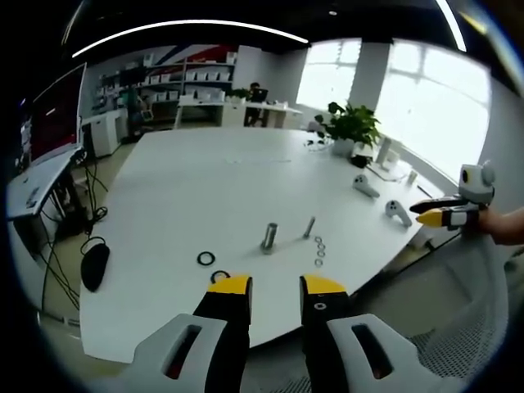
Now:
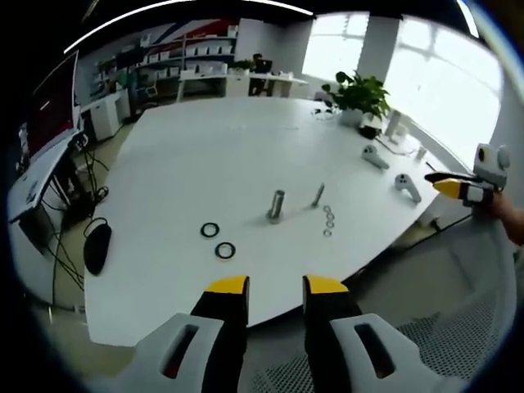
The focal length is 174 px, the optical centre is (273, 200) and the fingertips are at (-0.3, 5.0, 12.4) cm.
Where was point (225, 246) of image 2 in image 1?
[220, 274]
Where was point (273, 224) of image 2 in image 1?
[267, 255]
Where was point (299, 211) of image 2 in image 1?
[291, 242]
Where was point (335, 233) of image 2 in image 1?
[326, 262]
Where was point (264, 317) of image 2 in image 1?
[263, 339]
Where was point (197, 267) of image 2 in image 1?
[193, 292]
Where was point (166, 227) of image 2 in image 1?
[163, 253]
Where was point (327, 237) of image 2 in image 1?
[319, 266]
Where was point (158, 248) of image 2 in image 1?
[155, 272]
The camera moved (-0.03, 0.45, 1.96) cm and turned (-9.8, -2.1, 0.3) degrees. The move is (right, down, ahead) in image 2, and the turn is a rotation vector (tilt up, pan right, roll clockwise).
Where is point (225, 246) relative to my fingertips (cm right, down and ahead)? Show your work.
Match in image 1: (220, 274)
Lens distortion: small
Without the rotation = (220, 274) rotated by (9.8, 2.1, -0.3) degrees = (230, 241)
Disparity in x = 230 - 225 = 5 px, too small to triangulate
Estimated depth ≈ 28.3 cm
Right of the camera ≈ -8.2 cm
Down from the camera ≈ 7.9 cm
From the fingertips = (right, down, depth) - fingertips = (-8.2, 7.9, 28.3) - (-0.3, 5.0, 12.4) = (-7.9, 2.9, 15.9) cm
Between the fingers? no
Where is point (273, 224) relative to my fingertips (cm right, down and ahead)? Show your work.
Match in image 1: (267, 255)
Lens distortion: small
Without the rotation = (267, 255) rotated by (9.8, 2.1, -0.3) degrees = (274, 224)
Disparity in x = 274 - 273 = 1 px, too small to triangulate
Estimated depth ≈ 33.1 cm
Right of the camera = (x - centre x) * depth / focal length = (273 - 273) * 33.1 / 174 = 0.0 cm
Down from the camera = (y - centre y) * depth / focal length = (224 - 200) * 33.1 / 174 = 4.6 cm
From the fingertips = (right, down, depth) - fingertips = (0.0, 4.6, 33.1) - (-0.3, 5.0, 12.4) = (0.3, -0.4, 20.7) cm
Between the fingers? no
